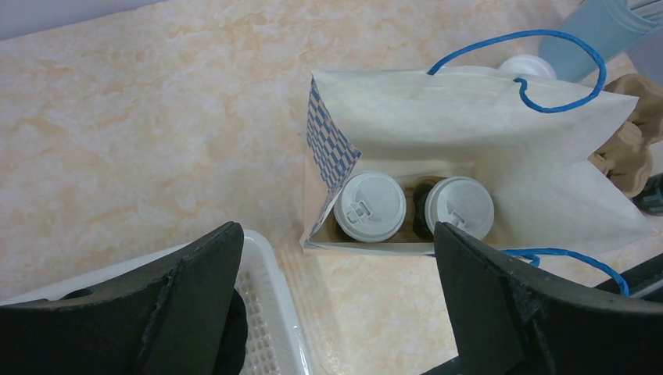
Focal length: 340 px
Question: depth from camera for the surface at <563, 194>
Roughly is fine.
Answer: The camera is 0.31 m from the surface at <563, 194>.

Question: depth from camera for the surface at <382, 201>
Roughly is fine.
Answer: The camera is 0.41 m from the surface at <382, 201>.

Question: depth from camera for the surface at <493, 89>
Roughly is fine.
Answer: The camera is 0.30 m from the surface at <493, 89>.

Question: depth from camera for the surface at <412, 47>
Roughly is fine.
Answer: The camera is 0.60 m from the surface at <412, 47>.

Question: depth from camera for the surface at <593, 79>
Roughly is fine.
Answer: The camera is 0.62 m from the surface at <593, 79>.

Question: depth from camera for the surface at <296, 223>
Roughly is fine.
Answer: The camera is 0.51 m from the surface at <296, 223>.

